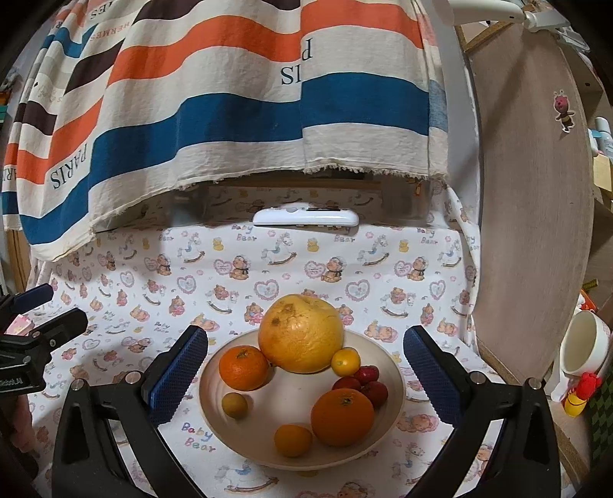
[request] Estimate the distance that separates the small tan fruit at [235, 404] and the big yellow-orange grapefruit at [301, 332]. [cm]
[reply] Looks like 9.0 cm.
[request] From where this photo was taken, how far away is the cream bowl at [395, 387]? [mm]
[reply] The cream bowl at [395, 387] sits about 188 mm away.
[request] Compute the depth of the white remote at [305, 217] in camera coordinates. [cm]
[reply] The white remote at [305, 217] sits about 29.9 cm away.
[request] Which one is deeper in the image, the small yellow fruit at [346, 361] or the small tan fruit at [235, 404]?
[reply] That would be the small yellow fruit.
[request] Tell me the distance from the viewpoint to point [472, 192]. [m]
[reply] It's about 0.309 m away.
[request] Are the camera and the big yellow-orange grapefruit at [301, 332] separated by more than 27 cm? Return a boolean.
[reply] False
